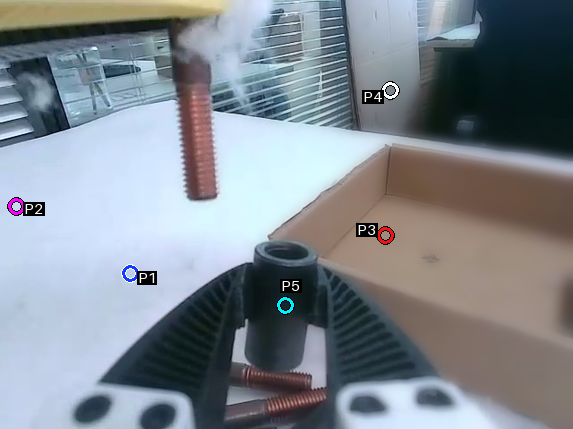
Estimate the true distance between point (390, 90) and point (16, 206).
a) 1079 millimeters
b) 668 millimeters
a
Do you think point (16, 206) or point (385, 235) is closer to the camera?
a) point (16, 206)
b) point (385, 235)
b
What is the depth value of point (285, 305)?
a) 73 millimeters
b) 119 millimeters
b
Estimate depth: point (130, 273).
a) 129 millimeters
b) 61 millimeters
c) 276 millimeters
c
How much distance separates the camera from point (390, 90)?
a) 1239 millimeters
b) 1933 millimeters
a
